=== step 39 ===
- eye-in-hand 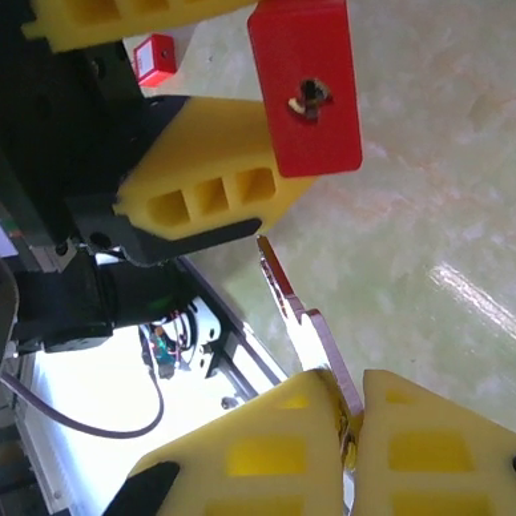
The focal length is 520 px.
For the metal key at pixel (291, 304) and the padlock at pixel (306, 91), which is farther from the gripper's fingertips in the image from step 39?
padlock
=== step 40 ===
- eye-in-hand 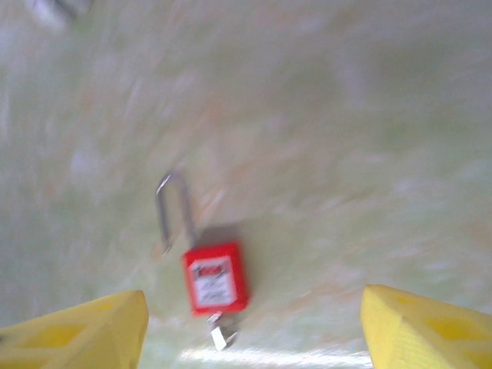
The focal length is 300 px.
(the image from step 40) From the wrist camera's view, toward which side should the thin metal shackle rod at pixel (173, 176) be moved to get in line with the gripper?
right
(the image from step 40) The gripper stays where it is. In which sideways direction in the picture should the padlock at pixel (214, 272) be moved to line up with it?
right
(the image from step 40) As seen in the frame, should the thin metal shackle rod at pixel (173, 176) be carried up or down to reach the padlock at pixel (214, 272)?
down
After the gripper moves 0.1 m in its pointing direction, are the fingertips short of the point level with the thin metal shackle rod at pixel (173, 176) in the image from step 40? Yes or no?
yes
